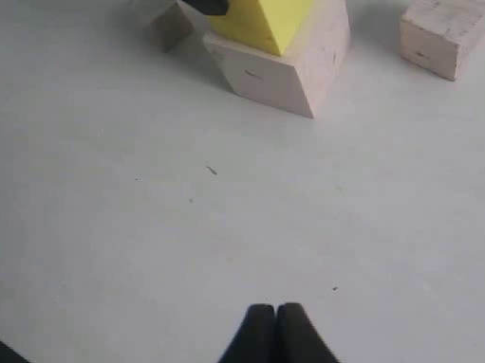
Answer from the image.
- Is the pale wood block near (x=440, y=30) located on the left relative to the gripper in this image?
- no
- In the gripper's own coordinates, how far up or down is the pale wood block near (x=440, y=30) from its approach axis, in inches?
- Shift 3.0 inches up.
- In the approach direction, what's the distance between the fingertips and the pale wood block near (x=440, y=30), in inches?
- 10.1 inches in the pointing direction.
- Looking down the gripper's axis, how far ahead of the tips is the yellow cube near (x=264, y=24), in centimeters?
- Roughly 22.9 centimeters ahead of the tips.
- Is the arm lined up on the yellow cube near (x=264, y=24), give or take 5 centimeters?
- no
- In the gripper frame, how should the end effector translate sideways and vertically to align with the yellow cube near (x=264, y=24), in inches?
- It's 0.1 inches left and 3.2 inches up in the gripper's frame.
